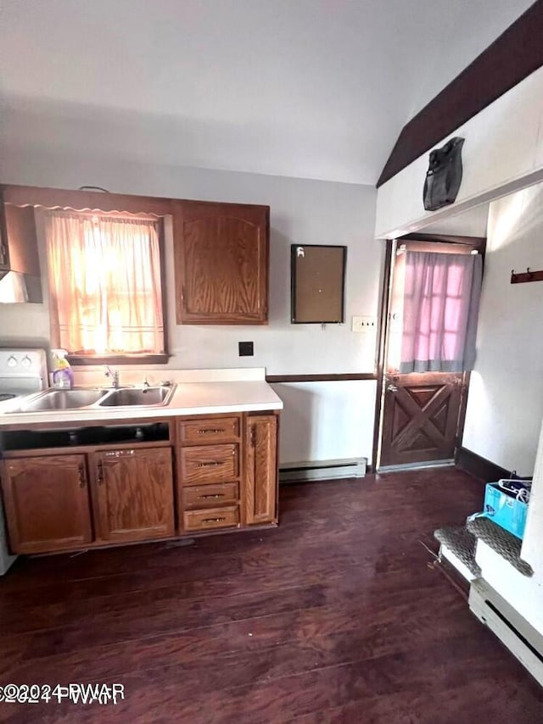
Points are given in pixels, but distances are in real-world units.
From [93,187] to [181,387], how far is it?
4.74 feet

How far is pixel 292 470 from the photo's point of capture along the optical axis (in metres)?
2.77

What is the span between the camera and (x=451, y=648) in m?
1.45

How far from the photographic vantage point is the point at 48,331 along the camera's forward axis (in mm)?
2238

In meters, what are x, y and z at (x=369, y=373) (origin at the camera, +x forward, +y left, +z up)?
(2.80, -0.84, -0.10)

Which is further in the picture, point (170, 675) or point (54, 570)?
point (54, 570)

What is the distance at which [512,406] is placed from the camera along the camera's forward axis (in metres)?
2.64

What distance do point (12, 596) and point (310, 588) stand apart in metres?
1.53

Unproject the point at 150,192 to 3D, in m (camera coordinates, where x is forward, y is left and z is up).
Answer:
(2.24, 0.83, 1.16)

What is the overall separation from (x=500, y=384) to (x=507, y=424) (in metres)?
0.33

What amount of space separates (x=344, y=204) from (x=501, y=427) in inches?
87.8

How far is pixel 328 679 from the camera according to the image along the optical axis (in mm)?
1312

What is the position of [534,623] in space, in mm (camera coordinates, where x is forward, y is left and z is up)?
(1388, -1113, -1109)

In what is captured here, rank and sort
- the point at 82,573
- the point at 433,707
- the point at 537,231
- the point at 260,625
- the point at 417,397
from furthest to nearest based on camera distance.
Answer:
the point at 417,397
the point at 537,231
the point at 82,573
the point at 260,625
the point at 433,707

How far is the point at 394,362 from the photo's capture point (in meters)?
2.84

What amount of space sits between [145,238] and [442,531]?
271cm

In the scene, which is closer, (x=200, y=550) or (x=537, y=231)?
(x=200, y=550)

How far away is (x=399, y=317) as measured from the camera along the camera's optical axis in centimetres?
276

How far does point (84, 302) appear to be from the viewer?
2.23m

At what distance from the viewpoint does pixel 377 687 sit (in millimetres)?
1290

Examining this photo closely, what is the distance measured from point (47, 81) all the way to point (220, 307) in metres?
1.47

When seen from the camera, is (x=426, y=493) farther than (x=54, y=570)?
Yes

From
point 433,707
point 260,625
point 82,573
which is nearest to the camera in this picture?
point 433,707
